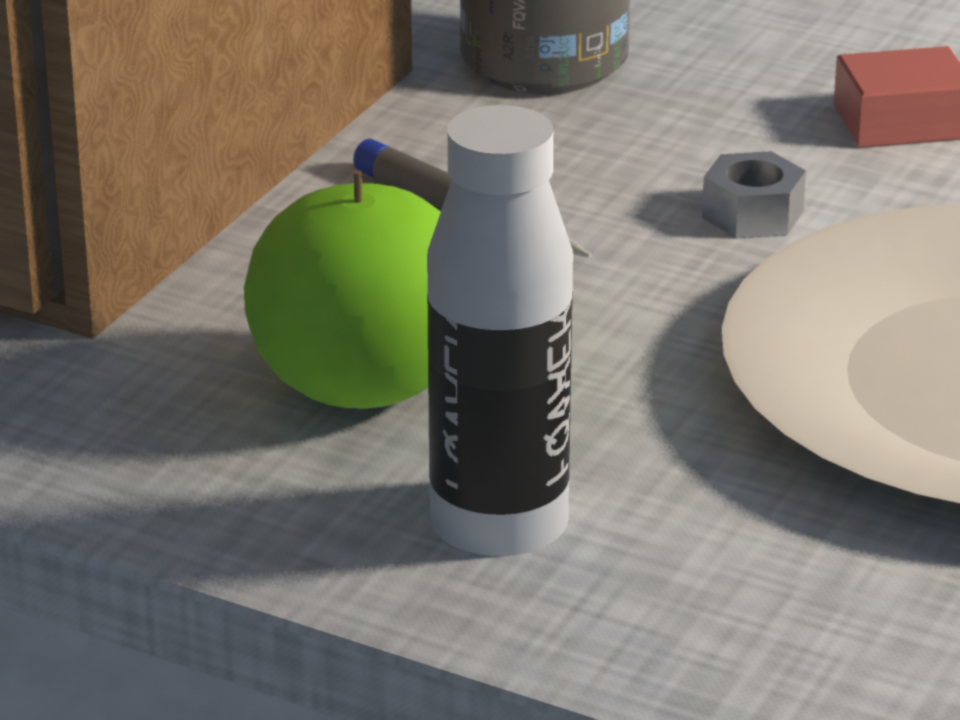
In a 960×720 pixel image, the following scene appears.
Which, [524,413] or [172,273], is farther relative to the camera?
[172,273]

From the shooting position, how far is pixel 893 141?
3.764 feet

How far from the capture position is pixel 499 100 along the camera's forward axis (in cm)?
118.1

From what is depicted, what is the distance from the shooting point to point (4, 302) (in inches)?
40.35

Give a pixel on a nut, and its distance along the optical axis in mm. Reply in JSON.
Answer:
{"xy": [753, 194], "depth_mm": 1081}

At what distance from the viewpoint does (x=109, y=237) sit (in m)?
1.02

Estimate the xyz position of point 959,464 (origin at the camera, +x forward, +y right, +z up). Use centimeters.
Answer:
(95.4, 14.8, -3.2)

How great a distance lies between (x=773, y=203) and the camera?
42.63 inches

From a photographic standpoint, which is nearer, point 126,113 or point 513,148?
point 513,148

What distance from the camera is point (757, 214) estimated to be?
1.08 metres

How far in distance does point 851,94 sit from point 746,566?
11.30 inches

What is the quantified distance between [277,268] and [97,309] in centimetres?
9.4

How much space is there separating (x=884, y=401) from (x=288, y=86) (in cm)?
26.0

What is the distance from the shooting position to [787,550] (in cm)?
92.5

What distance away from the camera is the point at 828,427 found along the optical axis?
3.150 ft

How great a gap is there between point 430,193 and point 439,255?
221 mm

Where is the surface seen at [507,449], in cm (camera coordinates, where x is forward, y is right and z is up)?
(90.3, 0.8, -2.6)

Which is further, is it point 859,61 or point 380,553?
point 859,61
